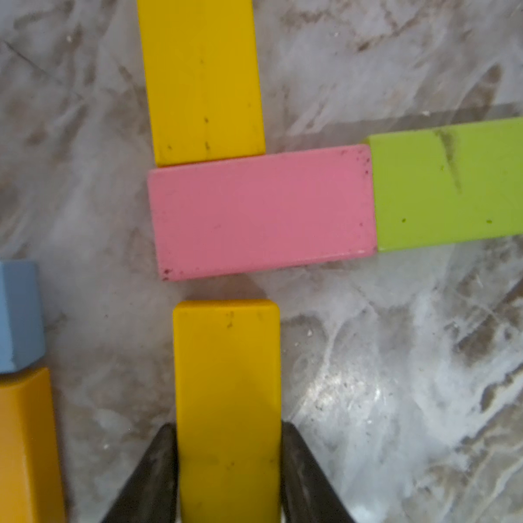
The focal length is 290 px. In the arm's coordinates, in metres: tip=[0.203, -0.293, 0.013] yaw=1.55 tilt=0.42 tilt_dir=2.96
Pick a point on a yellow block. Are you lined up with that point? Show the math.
Yellow block: at (227, 362)
Going straight down, the gripper lands at: (229, 438)
Offset right in the picture ≈ -0.003 m
Offset up in the picture ≈ 0.028 m
Picture right, in the arm's axes = (cos(yaw), sin(yaw)) = (cos(1.55), sin(1.55)) = (0.021, 1.000)
Picture up, in the arm's axes = (-sin(yaw), cos(yaw)) = (-1.000, 0.021)
Move = offset right * picture right + offset up * picture up = -0.003 * (0.021, 1.000) + 0.028 * (-1.000, 0.021) = (-0.028, -0.002) m
Target = tip + move = (0.203, -0.293) + (-0.028, -0.002) = (0.175, -0.295) m
Length of the move = sqrt((-0.028)^2 + (-0.002)^2) = 0.028 m
Lined up (within 0.02 m)? 0.028 >= 0.02, so no
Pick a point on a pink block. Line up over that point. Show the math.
Pink block: at (262, 212)
Going straight down, the gripper lands at: (229, 438)
Offset right in the picture ≈ 0.007 m
Offset up in the picture ≈ 0.066 m
Picture right, in the arm's axes = (cos(yaw), sin(yaw)) = (cos(1.55), sin(1.55)) = (0.021, 1.000)
Picture up, in the arm's axes = (-sin(yaw), cos(yaw)) = (-1.000, 0.021)
Move = offset right * picture right + offset up * picture up = 0.007 * (0.021, 1.000) + 0.066 * (-1.000, 0.021) = (-0.066, 0.008) m
Target = tip + move = (0.203, -0.293) + (-0.066, 0.008) = (0.137, -0.285) m
Length of the move = sqrt((-0.066)^2 + 0.008^2) = 0.066 m
Lined up before the move (within 0.02 m)? 0.066 >= 0.02, so no
